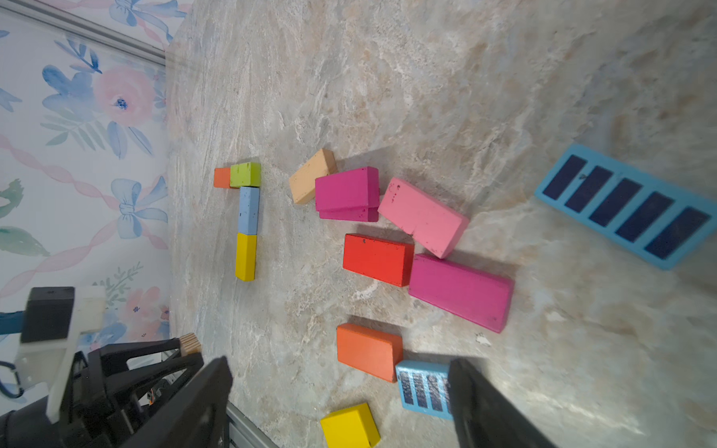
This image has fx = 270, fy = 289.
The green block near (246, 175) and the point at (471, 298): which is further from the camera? green block near (246, 175)
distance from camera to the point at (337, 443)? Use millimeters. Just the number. 248
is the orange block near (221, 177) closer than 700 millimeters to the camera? yes
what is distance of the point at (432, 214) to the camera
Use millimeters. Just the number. 188
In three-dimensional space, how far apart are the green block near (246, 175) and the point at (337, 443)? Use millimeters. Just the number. 304
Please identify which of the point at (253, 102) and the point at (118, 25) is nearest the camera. point at (253, 102)
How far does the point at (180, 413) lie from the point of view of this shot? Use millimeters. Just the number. 66
